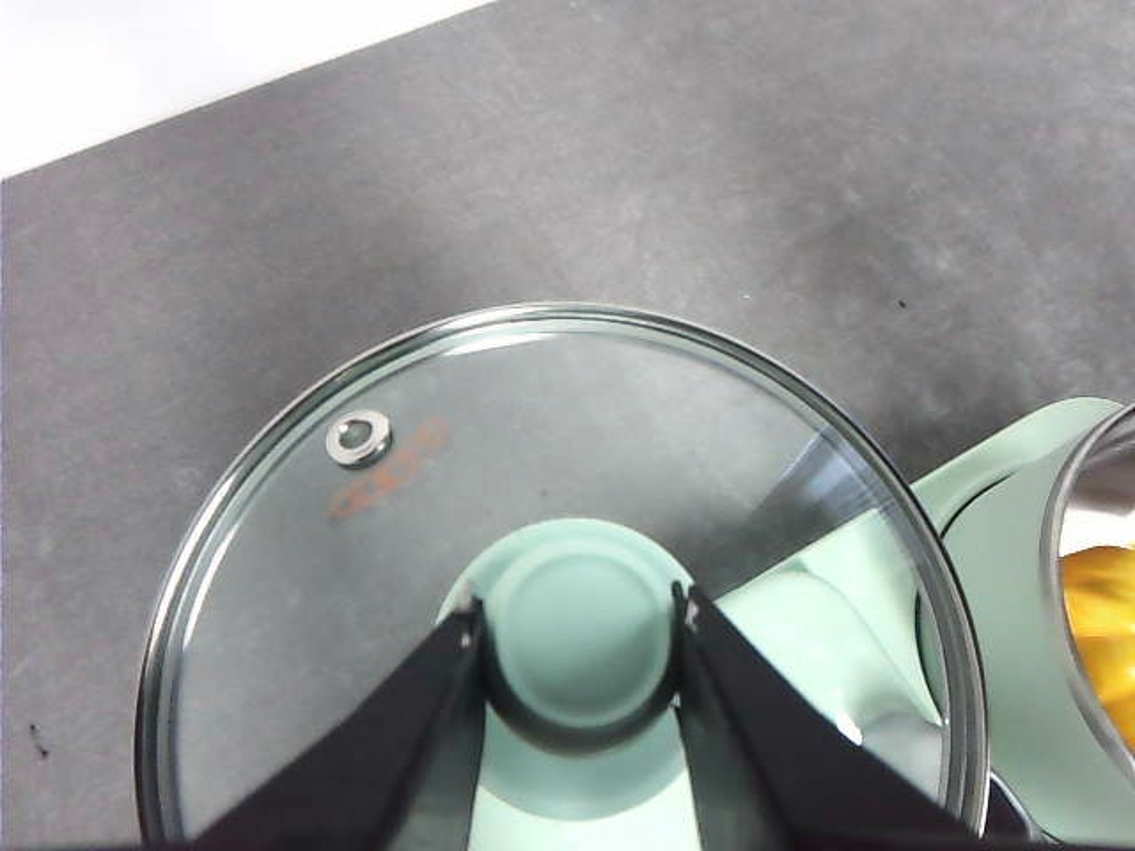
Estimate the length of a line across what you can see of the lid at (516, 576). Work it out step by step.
Real size: about 15.1 cm
Edge pixels: (171, 576), (951, 576)
Apparent size = 951 - 171 = 780 px
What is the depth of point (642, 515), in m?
0.370
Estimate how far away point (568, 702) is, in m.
0.106
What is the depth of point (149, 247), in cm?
41.7
